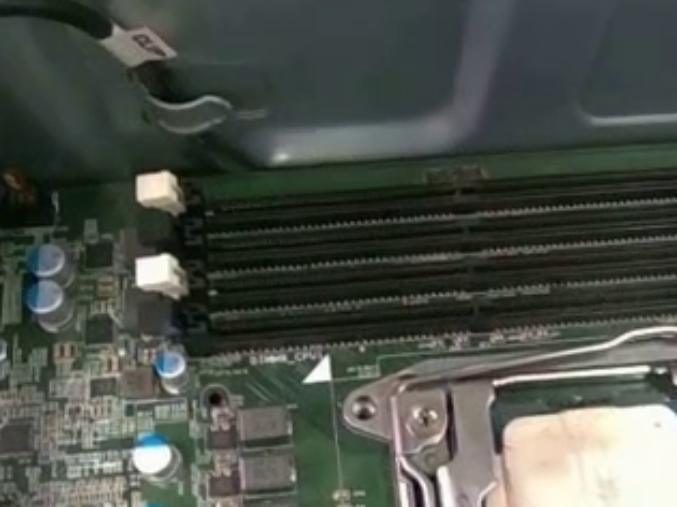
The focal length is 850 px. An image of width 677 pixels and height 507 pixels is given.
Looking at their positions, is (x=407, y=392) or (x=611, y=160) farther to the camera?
(x=611, y=160)

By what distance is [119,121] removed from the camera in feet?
0.65

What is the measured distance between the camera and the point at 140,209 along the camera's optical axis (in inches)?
7.62

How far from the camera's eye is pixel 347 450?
183mm

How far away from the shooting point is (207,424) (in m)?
0.19

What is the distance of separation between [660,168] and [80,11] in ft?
0.45

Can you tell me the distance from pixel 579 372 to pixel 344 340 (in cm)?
5.3

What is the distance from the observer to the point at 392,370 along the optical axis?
191 mm

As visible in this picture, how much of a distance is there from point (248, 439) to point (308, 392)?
1.8cm

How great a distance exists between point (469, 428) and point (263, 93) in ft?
0.29

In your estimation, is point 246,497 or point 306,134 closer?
point 246,497

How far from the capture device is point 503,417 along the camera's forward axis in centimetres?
18.1

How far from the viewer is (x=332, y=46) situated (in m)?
0.18

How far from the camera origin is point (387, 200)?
20.6 cm

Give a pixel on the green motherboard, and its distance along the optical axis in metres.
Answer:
(22,475), 0.182 metres

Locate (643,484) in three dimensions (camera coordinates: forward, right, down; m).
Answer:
(0.171, 0.064, 0.048)

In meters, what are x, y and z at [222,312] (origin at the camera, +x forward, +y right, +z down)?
(0.196, -0.026, 0.014)

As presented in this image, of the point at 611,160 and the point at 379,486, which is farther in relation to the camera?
the point at 611,160
